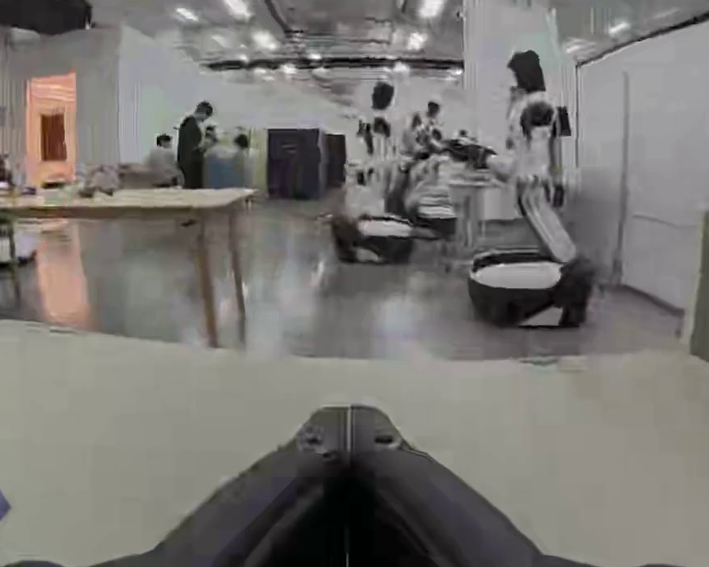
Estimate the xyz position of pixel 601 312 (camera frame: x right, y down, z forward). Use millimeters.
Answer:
(1527, 219, 2612)

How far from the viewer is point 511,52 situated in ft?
16.769

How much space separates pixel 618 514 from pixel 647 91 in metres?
2.967

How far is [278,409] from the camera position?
2.863 ft

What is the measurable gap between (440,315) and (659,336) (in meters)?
1.284

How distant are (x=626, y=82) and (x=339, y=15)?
6.561 meters

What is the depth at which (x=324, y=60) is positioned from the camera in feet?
25.446

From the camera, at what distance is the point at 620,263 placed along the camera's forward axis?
302.2 cm

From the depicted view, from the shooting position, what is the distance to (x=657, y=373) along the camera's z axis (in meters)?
0.931

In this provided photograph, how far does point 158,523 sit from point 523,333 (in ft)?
7.188

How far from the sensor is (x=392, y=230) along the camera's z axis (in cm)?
377.1

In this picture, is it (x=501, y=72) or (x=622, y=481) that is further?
(x=501, y=72)

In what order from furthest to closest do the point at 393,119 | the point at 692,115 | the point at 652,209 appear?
the point at 393,119
the point at 652,209
the point at 692,115

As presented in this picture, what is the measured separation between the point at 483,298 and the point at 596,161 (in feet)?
5.795

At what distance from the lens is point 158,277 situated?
354.0cm

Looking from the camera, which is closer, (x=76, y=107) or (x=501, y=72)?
(x=501, y=72)

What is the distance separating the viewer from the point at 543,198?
2376 millimetres

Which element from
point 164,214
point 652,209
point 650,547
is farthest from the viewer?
point 652,209

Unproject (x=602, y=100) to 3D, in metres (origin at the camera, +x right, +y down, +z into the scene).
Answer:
(1.951, -1.365, 3.059)

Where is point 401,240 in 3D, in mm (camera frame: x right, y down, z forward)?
(390, -352, 3776)

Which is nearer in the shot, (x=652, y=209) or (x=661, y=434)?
(x=661, y=434)

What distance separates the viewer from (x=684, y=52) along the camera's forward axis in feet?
6.800

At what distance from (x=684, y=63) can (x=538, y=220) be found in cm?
138.1
